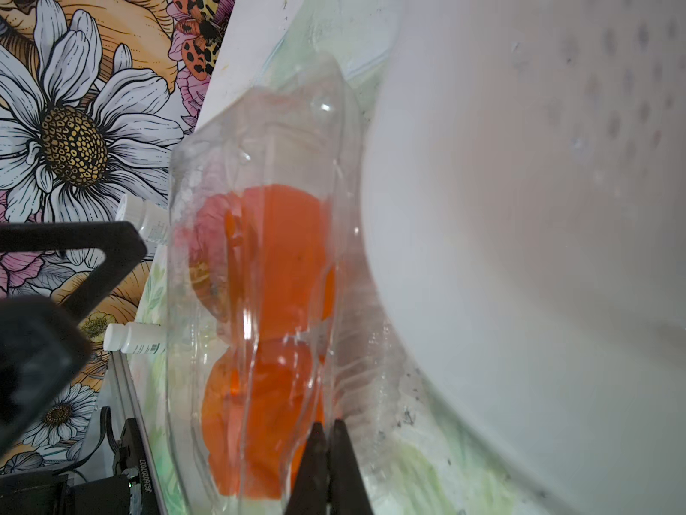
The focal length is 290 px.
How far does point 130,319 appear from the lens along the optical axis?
506 millimetres

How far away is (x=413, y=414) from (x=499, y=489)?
0.130ft

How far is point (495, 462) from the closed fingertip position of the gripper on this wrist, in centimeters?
7.3

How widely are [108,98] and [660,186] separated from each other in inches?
23.05

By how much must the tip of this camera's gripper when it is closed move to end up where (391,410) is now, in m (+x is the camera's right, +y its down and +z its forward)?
(0.030, 0.020, 0.055)

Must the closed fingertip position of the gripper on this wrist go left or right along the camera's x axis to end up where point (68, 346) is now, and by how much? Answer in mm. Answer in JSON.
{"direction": "left", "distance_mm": 56}

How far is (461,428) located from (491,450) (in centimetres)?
1.3

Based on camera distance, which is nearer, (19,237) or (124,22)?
(19,237)

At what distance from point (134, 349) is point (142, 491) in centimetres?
14.2

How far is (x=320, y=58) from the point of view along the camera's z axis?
250 mm

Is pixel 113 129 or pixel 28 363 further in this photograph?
pixel 113 129

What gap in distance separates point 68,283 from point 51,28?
33.1 centimetres

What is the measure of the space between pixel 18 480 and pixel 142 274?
12.22 inches

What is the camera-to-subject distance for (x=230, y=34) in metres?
0.41

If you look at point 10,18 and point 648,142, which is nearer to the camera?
point 648,142

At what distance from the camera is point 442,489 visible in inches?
4.90

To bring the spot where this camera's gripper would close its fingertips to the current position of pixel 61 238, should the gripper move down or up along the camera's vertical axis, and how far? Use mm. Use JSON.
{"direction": "up", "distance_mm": 61}

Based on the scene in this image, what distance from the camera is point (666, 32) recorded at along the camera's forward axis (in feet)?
0.37

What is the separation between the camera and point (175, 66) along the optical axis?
18.00 inches

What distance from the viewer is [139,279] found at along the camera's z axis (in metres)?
0.50

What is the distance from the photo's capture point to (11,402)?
55 mm

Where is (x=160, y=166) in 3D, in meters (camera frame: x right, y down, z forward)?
(-0.315, -0.144, 0.482)

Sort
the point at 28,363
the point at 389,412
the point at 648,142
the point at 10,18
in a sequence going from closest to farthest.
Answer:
1. the point at 28,363
2. the point at 648,142
3. the point at 389,412
4. the point at 10,18

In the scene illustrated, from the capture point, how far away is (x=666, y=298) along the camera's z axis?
0.333 feet

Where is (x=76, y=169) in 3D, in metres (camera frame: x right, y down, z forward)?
(-0.400, -0.122, 0.410)

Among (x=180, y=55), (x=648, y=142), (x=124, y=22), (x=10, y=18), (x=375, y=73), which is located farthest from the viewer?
(x=180, y=55)

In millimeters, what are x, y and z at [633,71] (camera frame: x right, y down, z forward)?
(107, -64, 116)
